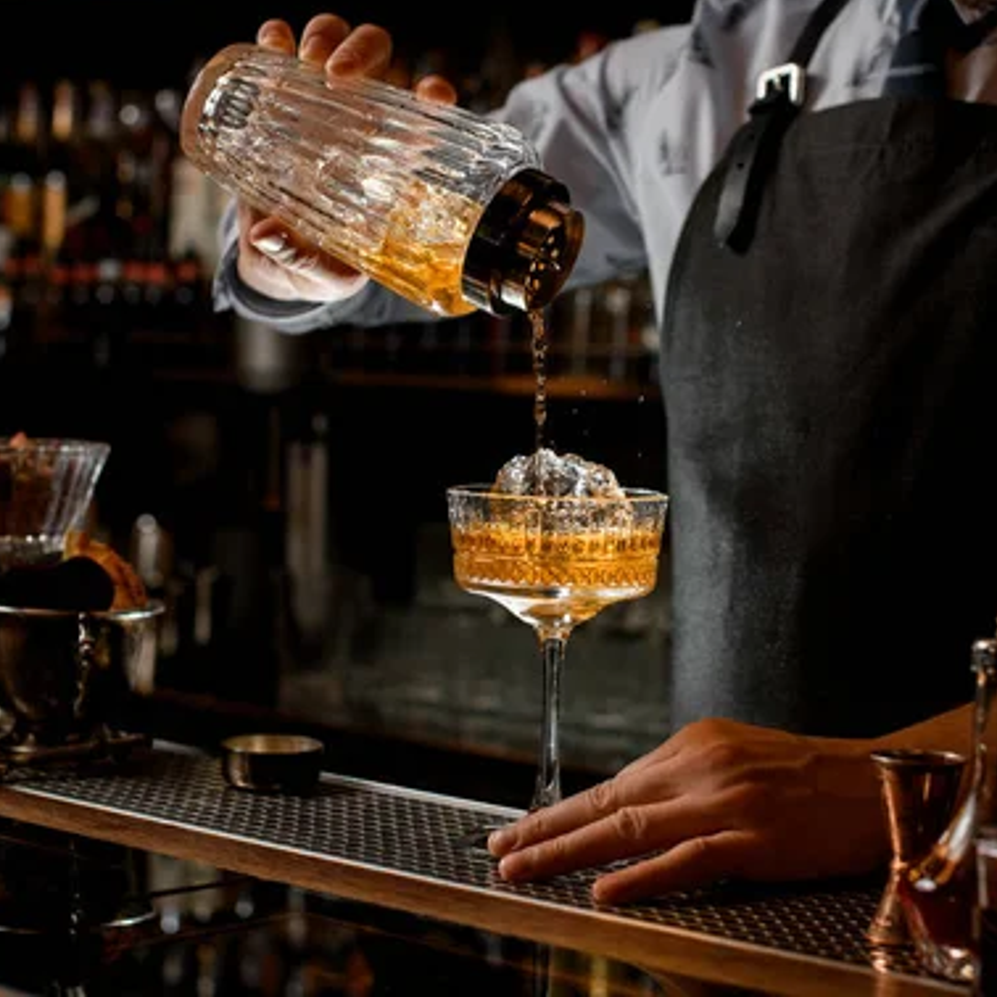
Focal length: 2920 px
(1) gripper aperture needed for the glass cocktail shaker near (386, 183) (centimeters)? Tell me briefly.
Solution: 9 cm or so.
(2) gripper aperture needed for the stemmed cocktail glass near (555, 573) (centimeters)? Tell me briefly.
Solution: 10 cm or so.
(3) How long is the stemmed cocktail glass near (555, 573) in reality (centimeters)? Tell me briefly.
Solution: 16 cm.
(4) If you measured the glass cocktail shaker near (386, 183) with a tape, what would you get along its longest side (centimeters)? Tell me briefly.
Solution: Maybe 22 cm.
